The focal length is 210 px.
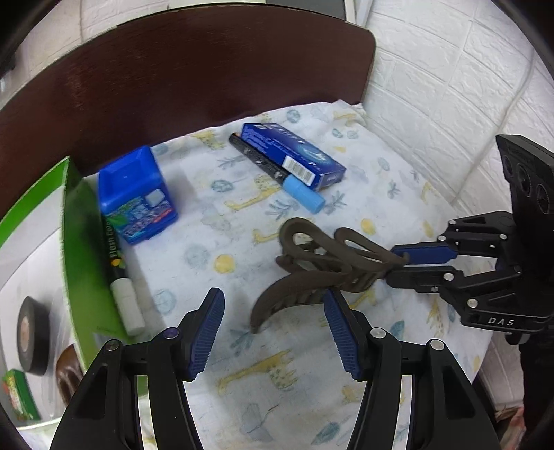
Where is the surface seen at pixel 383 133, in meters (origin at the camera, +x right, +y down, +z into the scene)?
(0.206, -0.199, 0.338)

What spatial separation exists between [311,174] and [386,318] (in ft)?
0.45

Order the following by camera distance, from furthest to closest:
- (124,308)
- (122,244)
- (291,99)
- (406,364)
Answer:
(291,99), (122,244), (124,308), (406,364)

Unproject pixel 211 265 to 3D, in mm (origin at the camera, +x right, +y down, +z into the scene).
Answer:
(-49, 22, 156)

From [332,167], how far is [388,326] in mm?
152

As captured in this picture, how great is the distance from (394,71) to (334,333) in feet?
1.32

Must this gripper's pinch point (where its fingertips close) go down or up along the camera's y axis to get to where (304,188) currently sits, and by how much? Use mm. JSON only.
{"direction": "up", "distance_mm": 77}

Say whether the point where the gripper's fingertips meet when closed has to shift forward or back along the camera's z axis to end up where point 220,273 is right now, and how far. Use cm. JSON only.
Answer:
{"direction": "forward", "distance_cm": 2.3}

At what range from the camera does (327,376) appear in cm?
12.0

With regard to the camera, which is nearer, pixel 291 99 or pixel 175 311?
pixel 175 311

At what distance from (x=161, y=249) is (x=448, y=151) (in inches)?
16.33

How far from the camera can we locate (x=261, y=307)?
11.5 centimetres

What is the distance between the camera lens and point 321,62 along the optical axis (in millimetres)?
210

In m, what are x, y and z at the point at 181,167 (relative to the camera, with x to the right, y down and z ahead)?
(-0.101, -0.075, 0.206)

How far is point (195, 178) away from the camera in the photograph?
7.88 inches

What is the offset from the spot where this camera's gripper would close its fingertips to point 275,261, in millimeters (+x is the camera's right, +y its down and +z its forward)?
(0, -16, 32)

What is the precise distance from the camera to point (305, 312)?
0.474 ft

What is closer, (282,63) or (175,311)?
(175,311)

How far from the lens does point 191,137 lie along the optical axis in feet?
0.66

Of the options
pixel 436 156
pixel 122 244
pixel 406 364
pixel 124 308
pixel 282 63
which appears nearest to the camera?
pixel 406 364

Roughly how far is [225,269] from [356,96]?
0.35 meters

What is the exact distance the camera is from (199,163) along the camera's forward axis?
212 mm

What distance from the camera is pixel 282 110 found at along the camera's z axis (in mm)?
241

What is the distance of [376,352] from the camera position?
66mm

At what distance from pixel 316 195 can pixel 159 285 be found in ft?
0.49

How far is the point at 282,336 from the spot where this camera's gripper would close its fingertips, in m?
0.03

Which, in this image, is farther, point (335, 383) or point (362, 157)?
point (362, 157)
